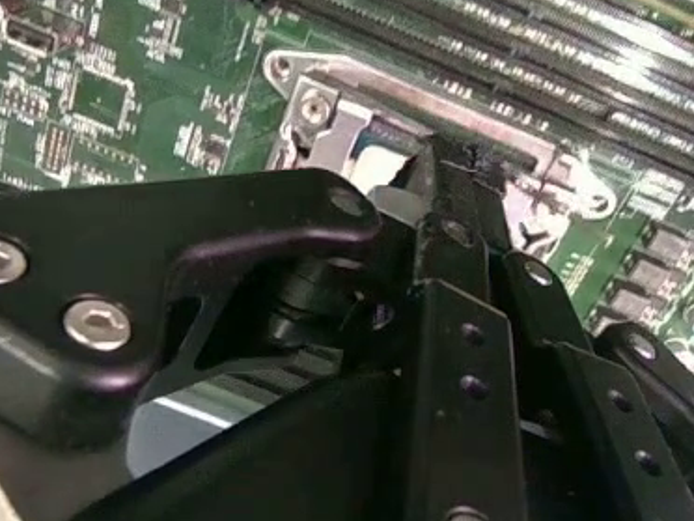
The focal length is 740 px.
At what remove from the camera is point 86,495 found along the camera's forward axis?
0.068m

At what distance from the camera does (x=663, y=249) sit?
0.198 metres

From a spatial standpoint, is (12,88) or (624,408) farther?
(12,88)

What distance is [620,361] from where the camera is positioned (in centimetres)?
11.2

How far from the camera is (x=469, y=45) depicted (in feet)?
0.601

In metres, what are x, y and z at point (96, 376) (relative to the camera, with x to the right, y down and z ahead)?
(-0.022, 0.010, 0.067)

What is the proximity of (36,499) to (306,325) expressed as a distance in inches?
1.93

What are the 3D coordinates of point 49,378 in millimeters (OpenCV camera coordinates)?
(-26, 10, 66)

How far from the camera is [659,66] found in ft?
0.584

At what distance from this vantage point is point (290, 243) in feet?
0.323

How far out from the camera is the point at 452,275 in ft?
0.351

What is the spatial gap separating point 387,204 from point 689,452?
0.061 m

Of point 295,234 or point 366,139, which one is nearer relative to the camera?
point 295,234

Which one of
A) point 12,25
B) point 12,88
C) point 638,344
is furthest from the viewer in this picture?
point 12,88

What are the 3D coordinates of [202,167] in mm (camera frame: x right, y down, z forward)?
(-41, -27, 216)

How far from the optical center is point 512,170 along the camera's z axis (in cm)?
19.5

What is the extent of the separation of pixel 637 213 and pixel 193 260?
0.494 feet

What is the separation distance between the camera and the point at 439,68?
0.188 metres

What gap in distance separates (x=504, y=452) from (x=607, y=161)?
0.453ft

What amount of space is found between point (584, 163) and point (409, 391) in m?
0.133

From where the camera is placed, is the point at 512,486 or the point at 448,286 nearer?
the point at 512,486

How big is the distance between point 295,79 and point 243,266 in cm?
11.1

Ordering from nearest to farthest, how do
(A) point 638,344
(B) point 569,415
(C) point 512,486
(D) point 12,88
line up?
(C) point 512,486 < (B) point 569,415 < (A) point 638,344 < (D) point 12,88
